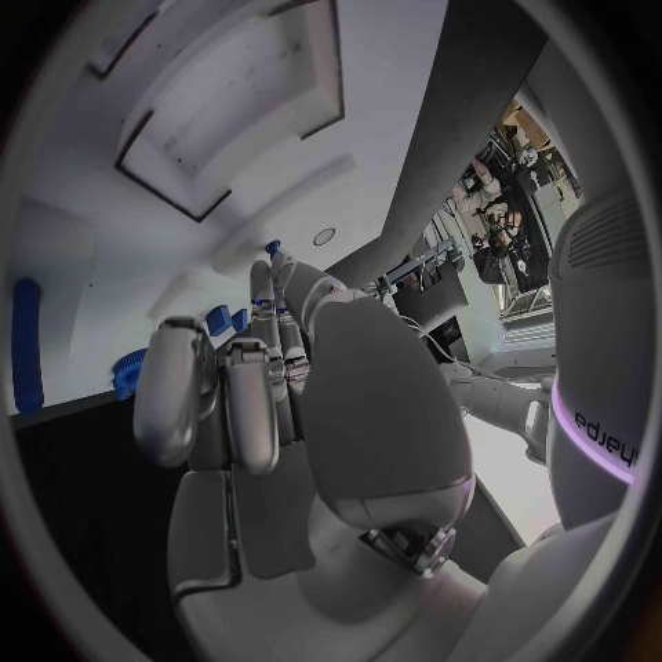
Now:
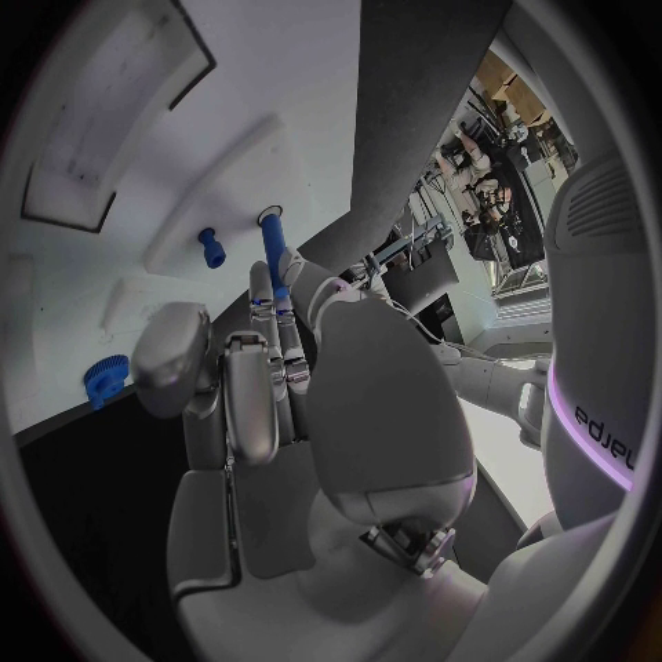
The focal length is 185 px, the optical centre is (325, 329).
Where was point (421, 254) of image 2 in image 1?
[432, 276]
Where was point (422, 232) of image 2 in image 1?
[433, 254]
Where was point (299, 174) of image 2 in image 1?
[353, 204]
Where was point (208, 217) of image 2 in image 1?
[276, 231]
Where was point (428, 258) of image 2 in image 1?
[438, 280]
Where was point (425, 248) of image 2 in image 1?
[436, 270]
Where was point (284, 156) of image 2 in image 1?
[347, 189]
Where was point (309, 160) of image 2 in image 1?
[362, 194]
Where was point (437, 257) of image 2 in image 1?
[448, 279]
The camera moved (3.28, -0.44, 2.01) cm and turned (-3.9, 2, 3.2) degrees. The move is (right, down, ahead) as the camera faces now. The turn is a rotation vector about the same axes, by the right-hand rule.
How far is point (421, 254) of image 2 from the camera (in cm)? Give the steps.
Same point in image 1: (432, 276)
Lens distortion: too large to triangulate
Estimated depth ~ 132.2 cm
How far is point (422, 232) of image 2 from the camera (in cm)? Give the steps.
Same point in image 1: (433, 254)
Lens distortion: too large to triangulate
Estimated depth ~ 121.4 cm
